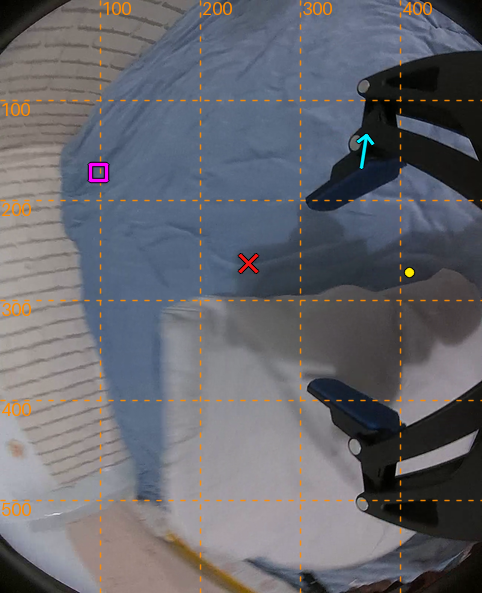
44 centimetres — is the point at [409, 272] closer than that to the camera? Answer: Yep.
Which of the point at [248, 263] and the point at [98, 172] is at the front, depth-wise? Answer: The point at [248, 263].
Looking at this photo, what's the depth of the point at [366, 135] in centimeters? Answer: 5.8 centimetres.
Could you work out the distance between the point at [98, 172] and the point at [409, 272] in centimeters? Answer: 88.8 centimetres.
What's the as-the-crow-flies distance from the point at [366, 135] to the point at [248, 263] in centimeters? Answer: 24.2 centimetres.
